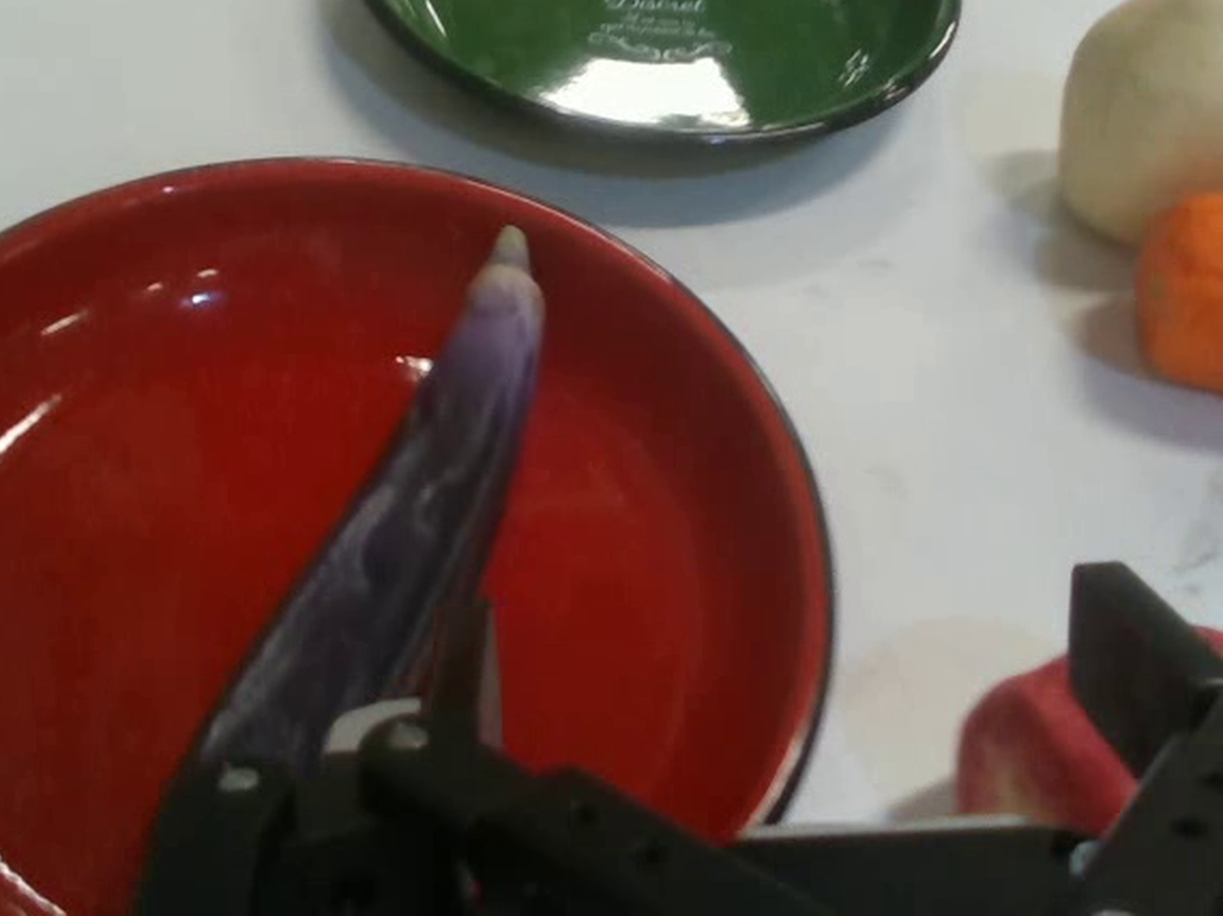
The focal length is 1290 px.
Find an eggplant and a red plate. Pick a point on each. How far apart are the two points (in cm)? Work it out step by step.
Eggplant: pixel (344, 646), depth ≈ 28.0 cm
Red plate: pixel (119, 417), depth ≈ 34.6 cm
Offset in the image plane ≈ 8.5 cm
Depth offset = 34.6 − 28.0 = 6.6 cm
Total distance = √(offset in the image plane² + depth offset²) = √(8.5² + 6.6²) = 10.8 cm
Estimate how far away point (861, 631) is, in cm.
33.4
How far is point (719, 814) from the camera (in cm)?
27.6
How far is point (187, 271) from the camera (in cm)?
36.6
